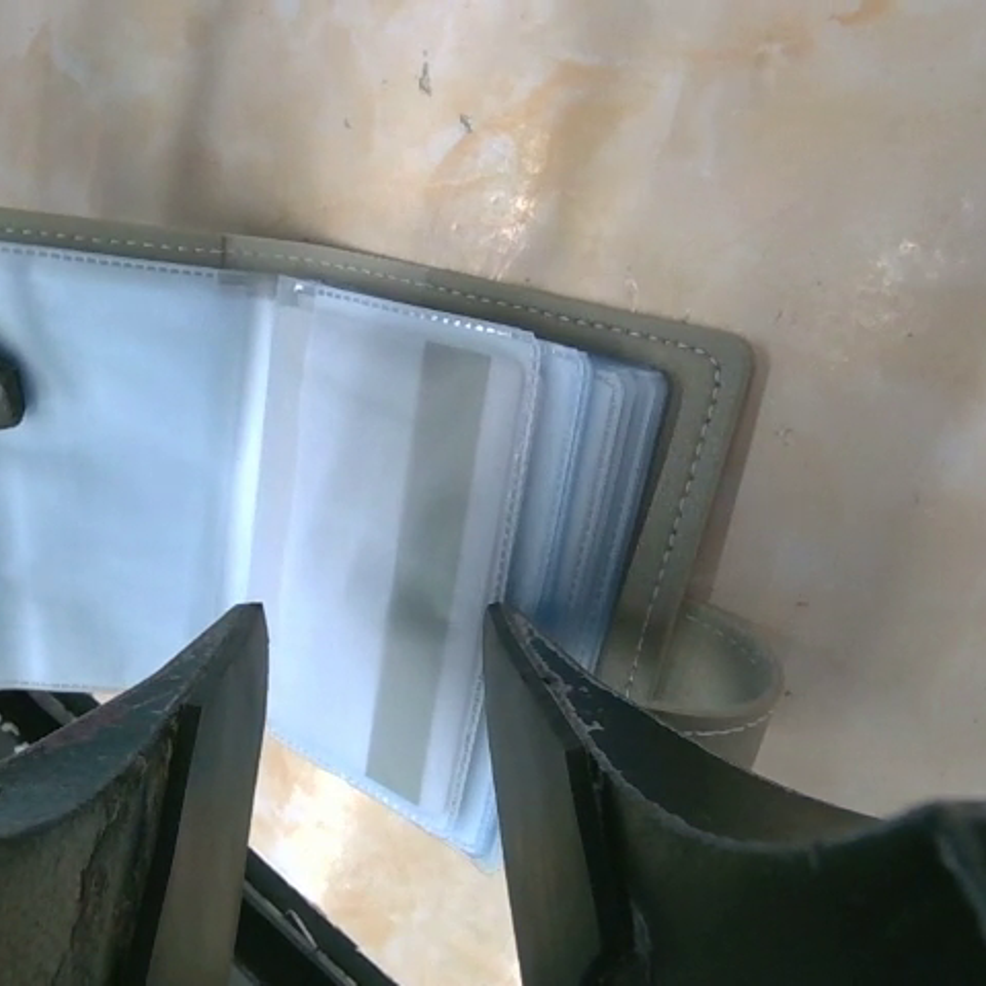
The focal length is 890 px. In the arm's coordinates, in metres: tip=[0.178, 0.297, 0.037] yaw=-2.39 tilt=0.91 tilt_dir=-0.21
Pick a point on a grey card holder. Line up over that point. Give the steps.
Grey card holder: at (703, 358)
Where the gripper would land: (408, 608)
Gap right in the image ≈ 0.045 m
Gap up in the image ≈ 0.044 m
Image right, in the arm's axes = (cos(yaw), sin(yaw)) = (cos(-2.39), sin(-2.39)) = (-0.731, -0.683)
Image up, in the arm's axes = (-sin(yaw), cos(yaw)) = (0.683, -0.731)
Move = gap right × image right + gap up × image up = 0.045 × (-0.731, -0.683) + 0.044 × (0.683, -0.731) = (-0.003, -0.063) m
New position = tip + move = (0.178, 0.297) + (-0.003, -0.063) = (0.175, 0.234) m
Length of the move = √((-0.003)² + (-0.063)²) = 0.063 m
Lined up to begin with (within 0.02 m)? 0.063 ≥ 0.02, so no
